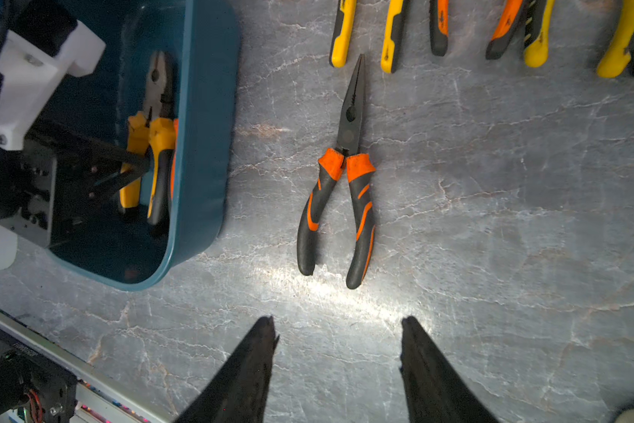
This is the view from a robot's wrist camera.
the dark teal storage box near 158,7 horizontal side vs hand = left
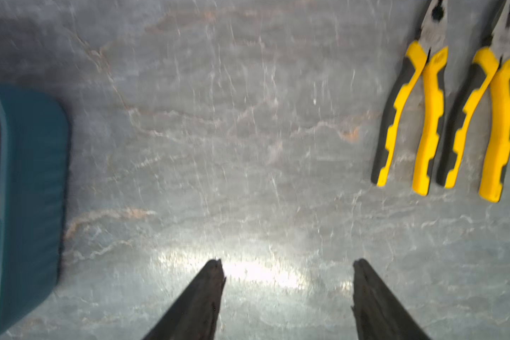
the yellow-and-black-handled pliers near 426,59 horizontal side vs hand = right
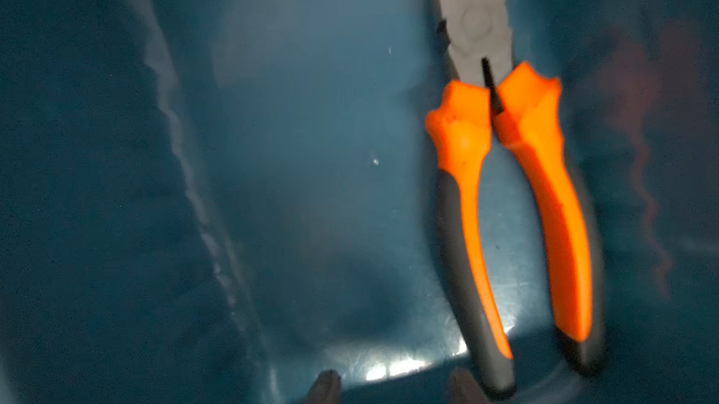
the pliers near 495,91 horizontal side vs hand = right
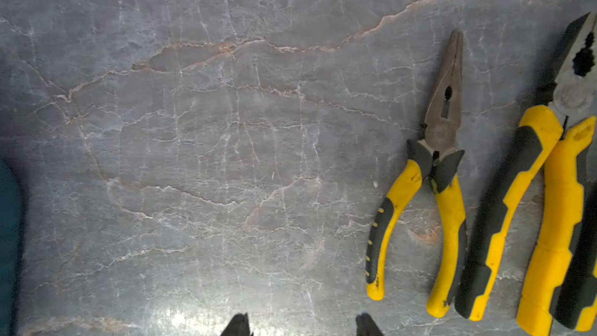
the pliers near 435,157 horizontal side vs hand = right
